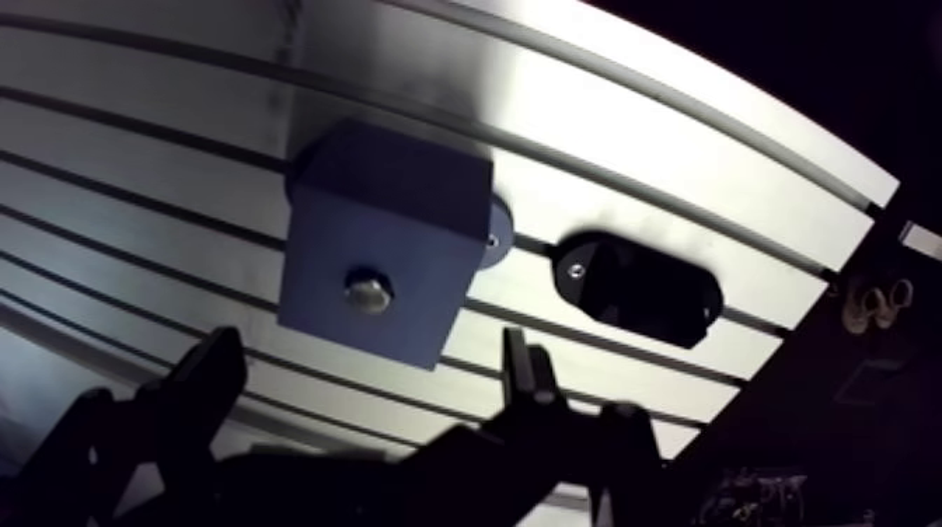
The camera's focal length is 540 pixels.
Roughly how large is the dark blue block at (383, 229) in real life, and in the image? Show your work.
Real size ≈ 9.8 cm
Edges: (349, 346), (411, 137)
Size in pixels = √((411 - 349)² + (346 - 137)²) = 218 px
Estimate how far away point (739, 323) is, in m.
0.301
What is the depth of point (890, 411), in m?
1.797
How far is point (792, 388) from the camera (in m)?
1.707
